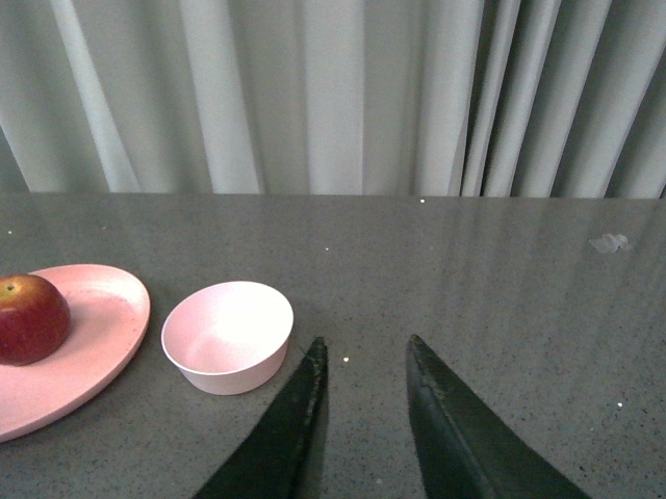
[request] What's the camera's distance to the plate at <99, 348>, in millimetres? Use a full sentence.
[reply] From where the picture was taken, the plate at <99, 348> is about 414 mm away.
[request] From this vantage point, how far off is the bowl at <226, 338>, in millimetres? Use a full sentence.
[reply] Relative to the camera, the bowl at <226, 338> sits at a depth of 427 mm.
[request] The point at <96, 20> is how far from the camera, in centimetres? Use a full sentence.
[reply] From where the picture was taken, the point at <96, 20> is about 57.7 cm away.
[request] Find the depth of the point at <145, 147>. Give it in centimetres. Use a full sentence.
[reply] The camera sees the point at <145, 147> at a depth of 69.7 cm.
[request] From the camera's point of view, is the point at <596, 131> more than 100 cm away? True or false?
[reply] False
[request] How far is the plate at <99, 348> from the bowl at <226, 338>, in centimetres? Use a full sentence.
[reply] The distance separating the plate at <99, 348> and the bowl at <226, 338> is roughly 12.6 cm.
